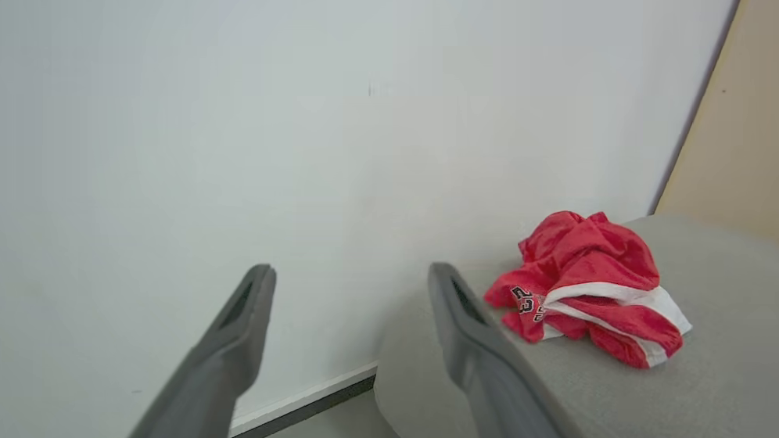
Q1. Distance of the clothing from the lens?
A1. 17.8 in

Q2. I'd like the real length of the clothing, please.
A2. 9.2 in

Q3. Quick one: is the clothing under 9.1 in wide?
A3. Yes

